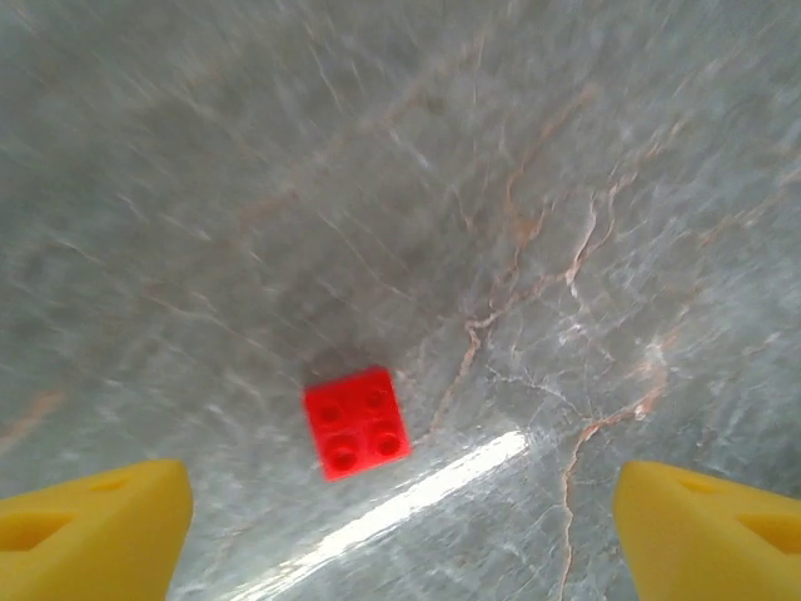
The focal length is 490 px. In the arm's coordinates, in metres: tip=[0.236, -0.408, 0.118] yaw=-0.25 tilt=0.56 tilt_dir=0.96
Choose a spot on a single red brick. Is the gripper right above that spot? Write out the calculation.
Single red brick: pixel (356, 422)
Where the gripper would land: (354, 417)
Error right in the image ≈ 0.000 m
Error up in the image ≈ -0.002 m
Image right, in the arm's axes = (cos(yaw), sin(yaw)) = (cos(-0.25), sin(-0.25)) = (0.969, -0.247)
Image up, in the arm's axes = (-sin(yaw), cos(yaw)) = (0.247, 0.969)
Move = error right × image right + error up × image up = 0.000 × (0.969, -0.247) + (-0.002) × (0.247, 0.969) = (0.000, -0.002) m
New position = tip + move = (0.236, -0.408) + (0.000, -0.002) = (0.236, -0.410) m
Length of the move = √(0.000² + (-0.002)²) = 0.002 m
Lined up (within 0.02 m)? 0.002 < 0.02, so yes
